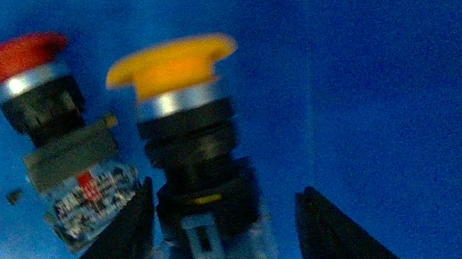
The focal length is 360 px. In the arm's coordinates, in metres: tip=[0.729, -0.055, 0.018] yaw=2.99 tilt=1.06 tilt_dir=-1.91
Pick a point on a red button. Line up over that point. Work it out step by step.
Red button: pixel (44, 124)
Spot straight below the gripper: (222, 198)
Offset right in the picture: about -0.054 m
Offset up in the picture: about 0.027 m
Picture right, in the arm's axes = (cos(yaw), sin(yaw)) = (cos(2.99), sin(2.99)) = (-0.989, 0.151)
Picture up, in the arm's axes = (-sin(yaw), cos(yaw)) = (-0.151, -0.989)
Move = offset right * picture right + offset up * picture up = -0.054 * (-0.989, 0.151) + 0.027 * (-0.151, -0.989) = (0.049, -0.035) m
New position = tip + move = (0.729, -0.055) + (0.049, -0.035) = (0.778, -0.090) m
Length of the move = sqrt(0.049^2 + (-0.035)^2) = 0.060 m
Lined up before the move (within 0.02 m)? 0.060 >= 0.02, so no
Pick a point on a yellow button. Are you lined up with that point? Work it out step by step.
Yellow button: pixel (181, 151)
Spot straight below the gripper: (222, 198)
Offset right in the picture: about -0.014 m
Offset up in the picture: about 0.010 m
Picture right, in the arm's axes = (cos(yaw), sin(yaw)) = (cos(2.99), sin(2.99)) = (-0.989, 0.151)
Picture up, in the arm's axes = (-sin(yaw), cos(yaw)) = (-0.151, -0.989)
Move = offset right * picture right + offset up * picture up = -0.014 * (-0.989, 0.151) + 0.010 * (-0.151, -0.989) = (0.012, -0.012) m
New position = tip + move = (0.729, -0.055) + (0.012, -0.012) = (0.741, -0.067) m
Length of the move = sqrt(0.012^2 + (-0.012)^2) = 0.017 m
Lined up (within 0.02 m)? 0.017 < 0.02, so yes
